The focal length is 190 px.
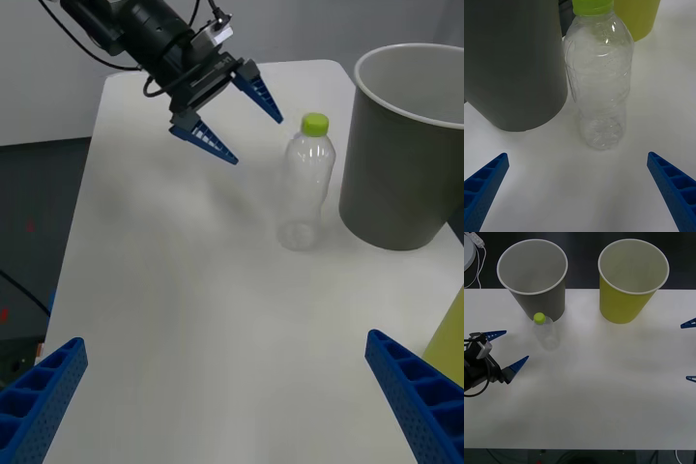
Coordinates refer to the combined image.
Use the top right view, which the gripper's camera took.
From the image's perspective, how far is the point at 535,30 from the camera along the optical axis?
196 mm

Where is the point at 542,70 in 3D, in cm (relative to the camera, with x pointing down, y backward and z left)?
(-5.9, -24.0, 4.9)

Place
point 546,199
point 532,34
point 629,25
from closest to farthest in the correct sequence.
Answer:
point 532,34, point 546,199, point 629,25

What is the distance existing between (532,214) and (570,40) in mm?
211

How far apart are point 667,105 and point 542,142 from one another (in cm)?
21.0

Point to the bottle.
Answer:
(599, 69)

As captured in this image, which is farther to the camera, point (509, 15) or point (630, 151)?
point (630, 151)

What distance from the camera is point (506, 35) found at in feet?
0.58

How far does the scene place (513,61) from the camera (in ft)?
0.67

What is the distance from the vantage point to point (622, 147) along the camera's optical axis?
0.28m

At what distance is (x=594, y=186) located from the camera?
0.827ft

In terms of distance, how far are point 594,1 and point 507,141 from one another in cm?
25.2

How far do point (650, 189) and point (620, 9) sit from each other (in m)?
0.32

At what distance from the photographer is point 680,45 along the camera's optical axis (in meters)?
0.39

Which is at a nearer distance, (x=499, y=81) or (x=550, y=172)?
(x=499, y=81)

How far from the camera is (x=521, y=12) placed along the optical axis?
6.70 inches

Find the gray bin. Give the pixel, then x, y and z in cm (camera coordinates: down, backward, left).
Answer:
(512, 40), at (-7.5, -18.3, 6.7)

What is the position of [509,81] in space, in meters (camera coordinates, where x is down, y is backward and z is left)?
(-0.041, -0.220, 0.083)

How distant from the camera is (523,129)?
312 millimetres
